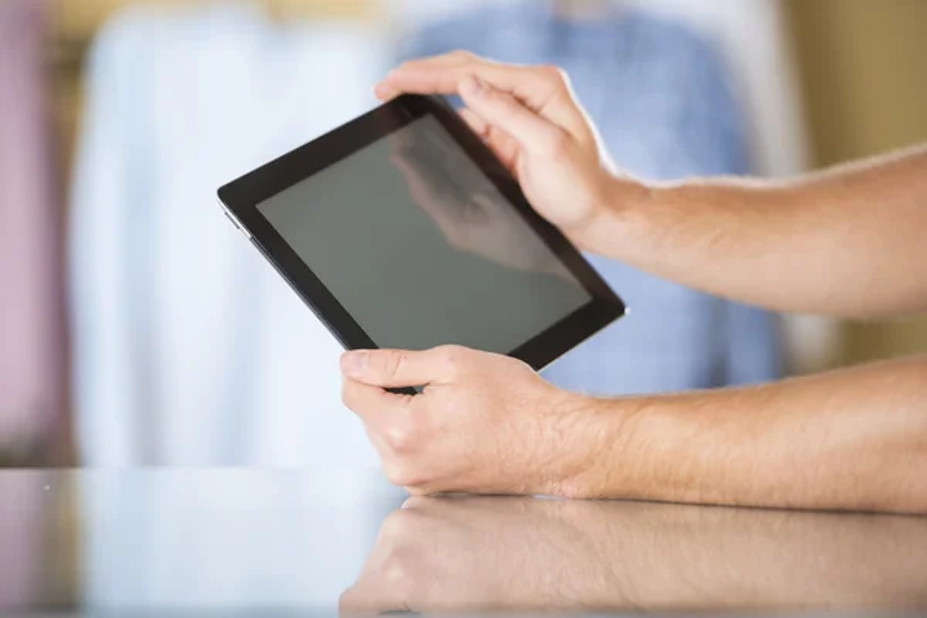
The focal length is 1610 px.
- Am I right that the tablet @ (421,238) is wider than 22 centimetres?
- no
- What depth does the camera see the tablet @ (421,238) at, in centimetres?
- 111.2 centimetres or so.
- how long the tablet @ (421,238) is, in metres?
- 0.270 metres.
